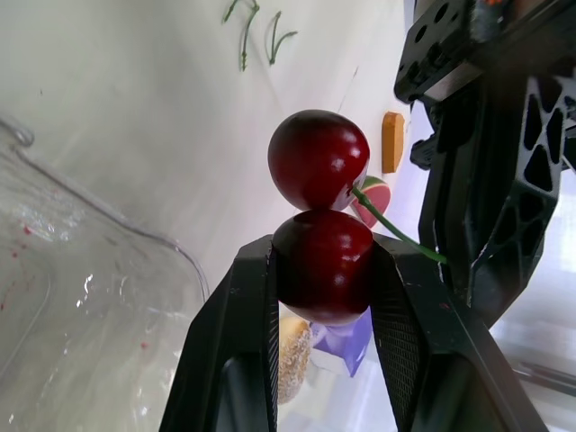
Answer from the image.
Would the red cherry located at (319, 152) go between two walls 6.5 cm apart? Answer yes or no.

yes

